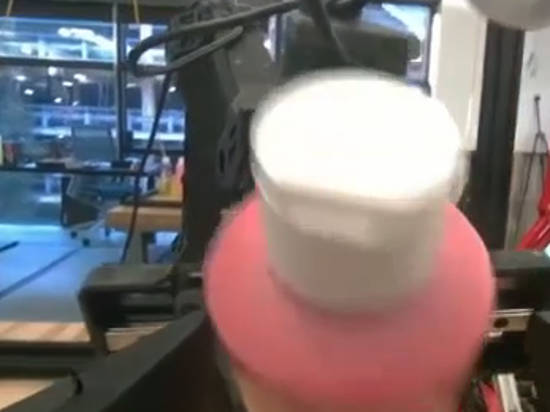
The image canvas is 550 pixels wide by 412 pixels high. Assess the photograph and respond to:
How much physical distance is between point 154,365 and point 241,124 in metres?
0.230

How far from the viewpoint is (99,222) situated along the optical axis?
4.446 metres

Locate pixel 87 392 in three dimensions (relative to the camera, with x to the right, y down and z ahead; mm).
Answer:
(-24, 25, 69)

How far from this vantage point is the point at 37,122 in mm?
4404

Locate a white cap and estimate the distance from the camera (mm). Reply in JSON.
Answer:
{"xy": [355, 162], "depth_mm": 63}

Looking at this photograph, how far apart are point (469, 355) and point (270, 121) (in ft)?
0.150

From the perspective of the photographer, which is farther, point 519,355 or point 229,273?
point 519,355

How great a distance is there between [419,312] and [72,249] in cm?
461.7

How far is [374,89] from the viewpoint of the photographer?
2.84 inches

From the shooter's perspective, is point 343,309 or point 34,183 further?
point 34,183

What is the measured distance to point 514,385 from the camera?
551mm

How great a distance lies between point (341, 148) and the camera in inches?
2.57

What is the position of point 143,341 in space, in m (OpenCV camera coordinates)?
(-0.022, 0.023, 0.088)

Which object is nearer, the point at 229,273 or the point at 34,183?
the point at 229,273

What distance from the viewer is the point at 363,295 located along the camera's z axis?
7.1cm

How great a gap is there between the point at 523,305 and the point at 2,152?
14.969 feet

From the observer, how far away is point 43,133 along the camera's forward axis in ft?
14.465

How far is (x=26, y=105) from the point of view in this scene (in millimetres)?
4394
